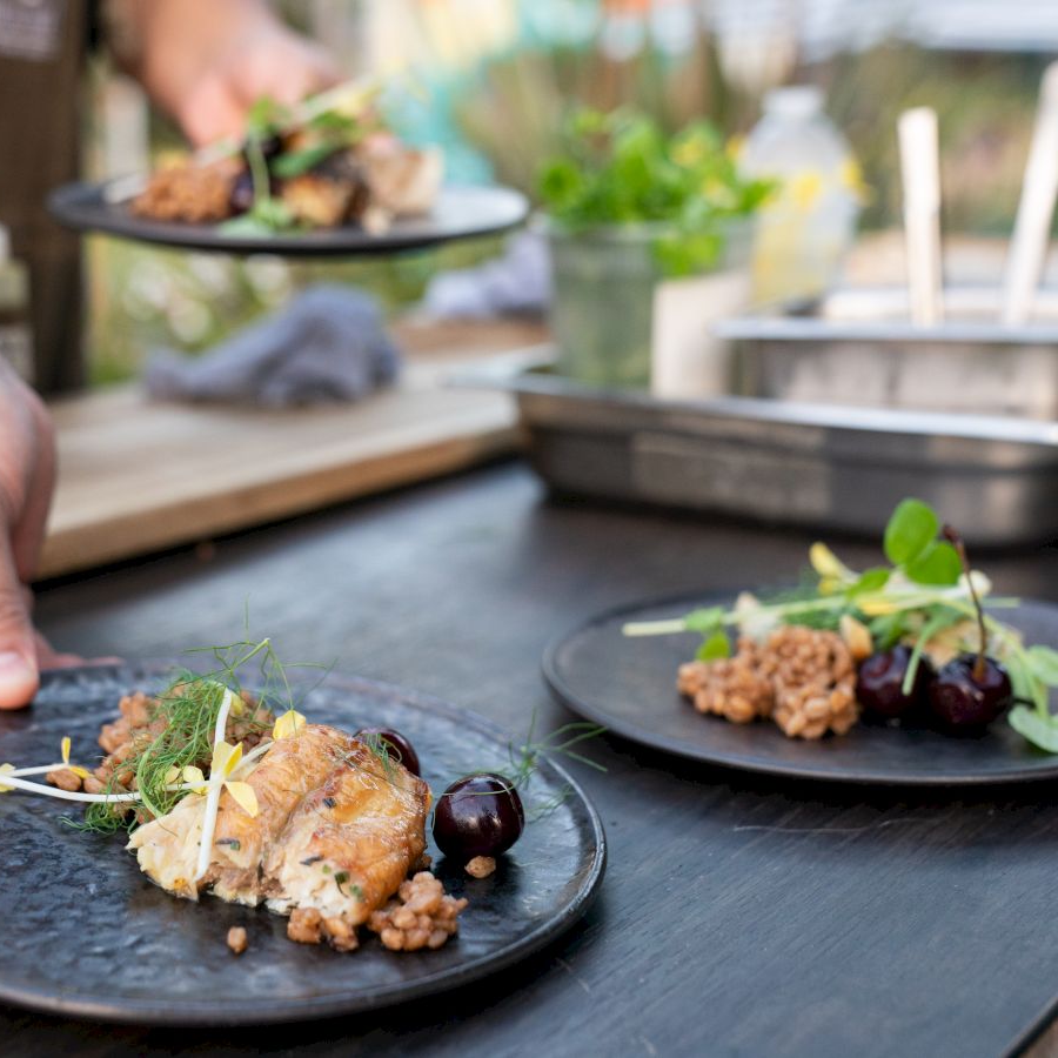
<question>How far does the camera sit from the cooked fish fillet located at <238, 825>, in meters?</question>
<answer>Somewhere near 0.743 m.</answer>
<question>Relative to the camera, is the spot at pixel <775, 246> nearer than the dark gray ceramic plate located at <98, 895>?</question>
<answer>no</answer>
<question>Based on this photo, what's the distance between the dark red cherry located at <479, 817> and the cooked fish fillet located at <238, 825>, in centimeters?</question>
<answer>Roughly 7.5 cm in a straight line.</answer>
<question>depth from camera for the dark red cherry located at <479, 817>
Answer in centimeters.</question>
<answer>Somewhere near 75.0 cm.</answer>
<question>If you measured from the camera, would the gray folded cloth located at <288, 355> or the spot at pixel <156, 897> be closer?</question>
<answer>The spot at pixel <156, 897> is closest.</answer>
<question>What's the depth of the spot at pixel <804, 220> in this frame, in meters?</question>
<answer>The camera is 1.442 m from the spot at pixel <804, 220>.</answer>
